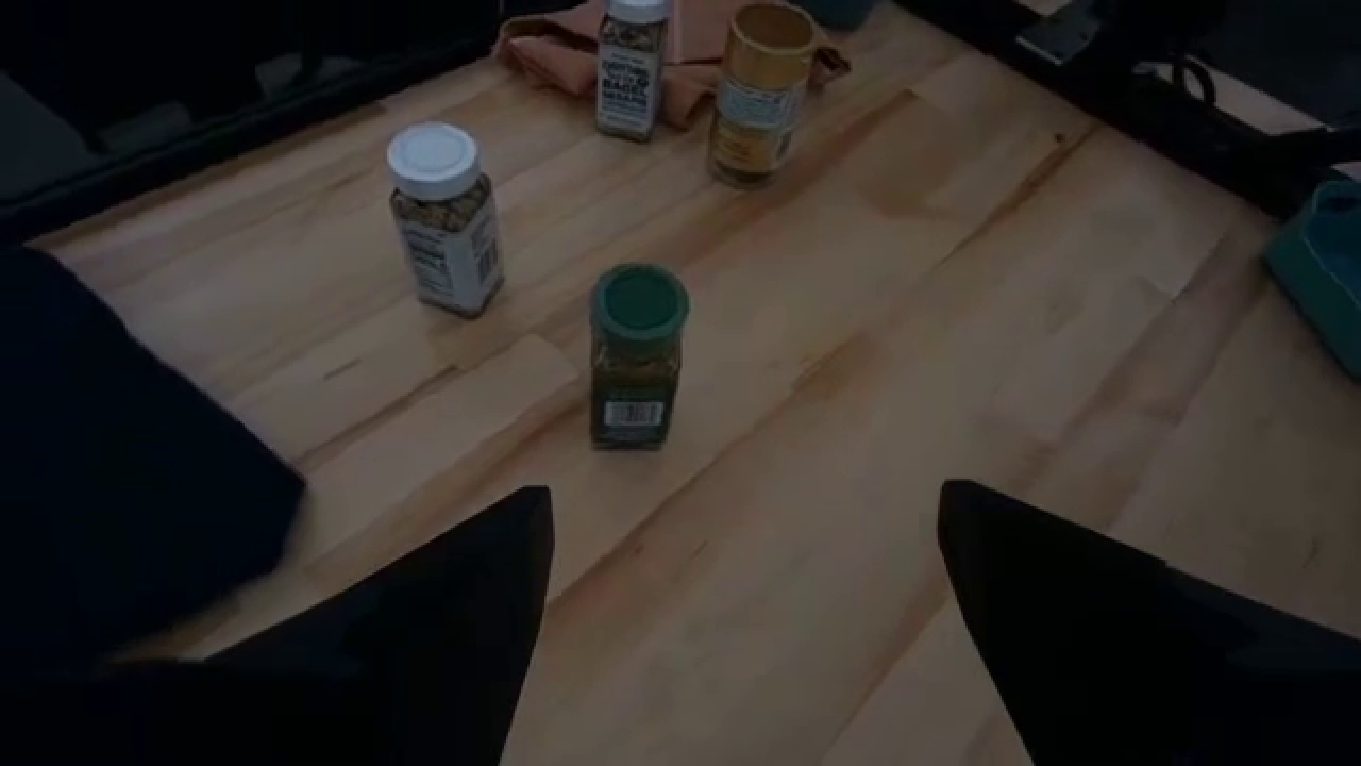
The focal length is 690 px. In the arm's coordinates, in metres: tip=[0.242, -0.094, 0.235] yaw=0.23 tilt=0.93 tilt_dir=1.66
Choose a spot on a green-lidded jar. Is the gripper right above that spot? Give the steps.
Green-lidded jar: pixel (641, 301)
Spot straight below the gripper: (611, 720)
Error right in the picture ~ -0.005 m, after correcting for the viewing angle (in raw pixels, the point is right of the landing spot)
Error up in the picture ~ 0.159 m
Picture right, in the arm's axes = (cos(yaw), sin(yaw)) = (cos(0.23), sin(0.23)) = (0.974, 0.228)
Picture up, in the arm's axes = (-sin(yaw), cos(yaw)) = (-0.228, 0.974)
Move = error right * picture right + error up * picture up = -0.005 * (0.974, 0.228) + 0.159 * (-0.228, 0.974) = (-0.041, 0.154) m
New position = tip + move = (0.242, -0.094) + (-0.041, 0.154) = (0.201, 0.060) m
Length of the move = sqrt((-0.041)**2 + 0.154**2) = 0.159 m
Lined up (within 0.02 m)? 0.159 >= 0.02, so no
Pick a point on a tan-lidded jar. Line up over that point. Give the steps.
Tan-lidded jar: pixel (768, 60)
Spot straight below the gripper: (611, 720)
Error right in the picture ~ 0.068 m
Error up in the picture ~ 0.364 m
Picture right, in the arm's axes = (cos(yaw), sin(yaw)) = (cos(0.23), sin(0.23)) = (0.974, 0.228)
Picture up, in the arm's axes = (-sin(yaw), cos(yaw)) = (-0.228, 0.974)
Move = error right * picture right + error up * picture up = 0.068 * (0.974, 0.228) + 0.364 * (-0.228, 0.974) = (-0.017, 0.370) m
New position = tip + move = (0.242, -0.094) + (-0.017, 0.370) = (0.225, 0.276) m
Length of the move = sqrt((-0.017)**2 + 0.370**2) = 0.370 m
Lined up before moving (within 0.02 m)? 0.370 >= 0.02, so no
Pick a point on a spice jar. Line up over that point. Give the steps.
Spice jar: pixel (441, 194)
Spot straight below the gripper: (611, 720)
Error right in the picture ~ -0.107 m
Error up in the picture ~ 0.226 m
Picture right, in the arm's axes = (cos(yaw), sin(yaw)) = (cos(0.23), sin(0.23)) = (0.974, 0.228)
Picture up, in the arm's axes = (-sin(yaw), cos(yaw)) = (-0.228, 0.974)
Move = error right * picture right + error up * picture up = -0.107 * (0.974, 0.228) + 0.226 * (-0.228, 0.974) = (-0.156, 0.196) m
New position = tip + move = (0.242, -0.094) + (-0.156, 0.196) = (0.086, 0.102) m
Length of the move = sqrt((-0.156)**2 + 0.196**2) = 0.251 m
Lined up before moving (within 0.02 m)? 0.251 >= 0.02, so no
